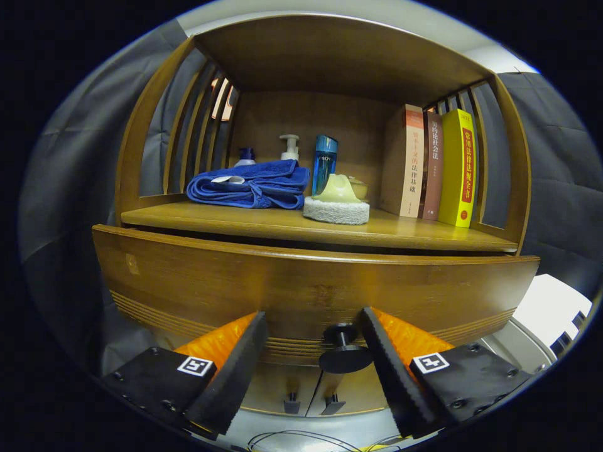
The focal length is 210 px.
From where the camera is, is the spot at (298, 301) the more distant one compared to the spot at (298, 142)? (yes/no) no
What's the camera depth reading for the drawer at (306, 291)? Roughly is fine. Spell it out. six inches
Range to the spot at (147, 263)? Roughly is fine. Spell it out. six inches
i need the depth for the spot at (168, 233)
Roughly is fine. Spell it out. seven inches
